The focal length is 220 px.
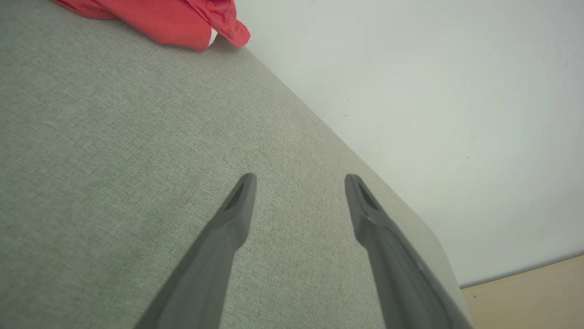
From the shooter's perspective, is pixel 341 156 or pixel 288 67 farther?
pixel 288 67

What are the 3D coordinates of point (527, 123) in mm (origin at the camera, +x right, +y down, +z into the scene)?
(686, -105, 621)

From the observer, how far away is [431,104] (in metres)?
0.61

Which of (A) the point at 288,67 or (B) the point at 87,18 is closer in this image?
(B) the point at 87,18

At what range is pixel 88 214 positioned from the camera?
126 millimetres

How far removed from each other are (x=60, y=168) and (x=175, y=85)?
11.7 cm

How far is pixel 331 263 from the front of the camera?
236 mm

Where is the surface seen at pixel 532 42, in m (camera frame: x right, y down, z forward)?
(0.577, -0.279, 0.500)

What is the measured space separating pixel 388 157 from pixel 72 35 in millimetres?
755

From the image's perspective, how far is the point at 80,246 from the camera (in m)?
0.12

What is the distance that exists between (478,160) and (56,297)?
0.95 m

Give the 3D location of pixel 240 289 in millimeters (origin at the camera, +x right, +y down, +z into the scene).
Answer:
(-38, 96, 164)

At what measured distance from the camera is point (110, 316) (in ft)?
0.38

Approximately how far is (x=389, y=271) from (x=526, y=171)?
100.5 cm

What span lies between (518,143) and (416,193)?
13.29 inches

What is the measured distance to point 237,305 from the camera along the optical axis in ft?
0.52

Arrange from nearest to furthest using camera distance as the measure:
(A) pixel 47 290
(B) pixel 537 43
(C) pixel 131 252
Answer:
(A) pixel 47 290 → (C) pixel 131 252 → (B) pixel 537 43

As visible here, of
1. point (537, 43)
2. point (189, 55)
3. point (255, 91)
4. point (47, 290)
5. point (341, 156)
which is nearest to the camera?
point (47, 290)

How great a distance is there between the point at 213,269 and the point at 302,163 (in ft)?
0.75

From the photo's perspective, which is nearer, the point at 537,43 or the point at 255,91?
the point at 255,91

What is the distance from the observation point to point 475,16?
18.93 inches

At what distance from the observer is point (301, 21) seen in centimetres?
51.7

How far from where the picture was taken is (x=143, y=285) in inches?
5.09
